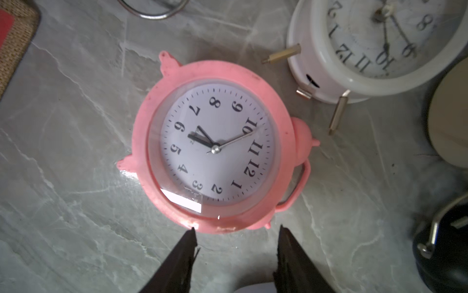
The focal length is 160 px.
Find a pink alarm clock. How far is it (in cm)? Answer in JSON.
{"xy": [220, 144], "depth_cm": 11.1}
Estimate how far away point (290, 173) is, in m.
0.10
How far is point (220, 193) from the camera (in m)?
0.12
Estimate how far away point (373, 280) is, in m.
0.16
